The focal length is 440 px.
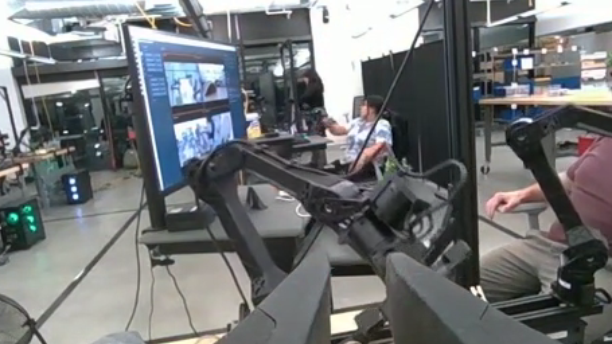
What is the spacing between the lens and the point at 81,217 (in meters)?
5.344

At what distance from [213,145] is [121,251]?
3.136 metres

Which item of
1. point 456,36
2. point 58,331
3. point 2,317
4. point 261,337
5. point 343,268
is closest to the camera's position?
point 261,337

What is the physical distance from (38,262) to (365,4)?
4.539 m

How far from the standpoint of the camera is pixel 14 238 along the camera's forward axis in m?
4.435

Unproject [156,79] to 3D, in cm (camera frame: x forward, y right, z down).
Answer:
(110.7, -37.5, -23.1)

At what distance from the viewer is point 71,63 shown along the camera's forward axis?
5.708 meters

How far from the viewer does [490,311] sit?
2.75 inches

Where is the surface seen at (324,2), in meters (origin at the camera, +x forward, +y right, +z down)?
(5.480, 0.236, -2.109)

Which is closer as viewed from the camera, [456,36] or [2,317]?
[456,36]

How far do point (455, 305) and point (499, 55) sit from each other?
20.156ft

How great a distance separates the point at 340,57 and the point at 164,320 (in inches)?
154.85

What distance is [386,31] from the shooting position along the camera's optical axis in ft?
17.734

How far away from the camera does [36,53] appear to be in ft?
18.706

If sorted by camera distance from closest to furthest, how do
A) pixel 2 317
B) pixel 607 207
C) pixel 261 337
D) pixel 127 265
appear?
1. pixel 261 337
2. pixel 607 207
3. pixel 2 317
4. pixel 127 265

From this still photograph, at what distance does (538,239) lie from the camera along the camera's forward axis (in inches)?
59.83

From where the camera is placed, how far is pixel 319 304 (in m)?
0.079

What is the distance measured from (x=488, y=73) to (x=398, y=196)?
18.454 feet

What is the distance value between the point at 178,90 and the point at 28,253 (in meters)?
4.099

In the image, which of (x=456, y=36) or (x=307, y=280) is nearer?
(x=307, y=280)

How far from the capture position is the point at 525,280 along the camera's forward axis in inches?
57.30

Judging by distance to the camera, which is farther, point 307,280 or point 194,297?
point 194,297

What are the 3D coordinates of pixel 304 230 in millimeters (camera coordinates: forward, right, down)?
(1124, -3, 152)
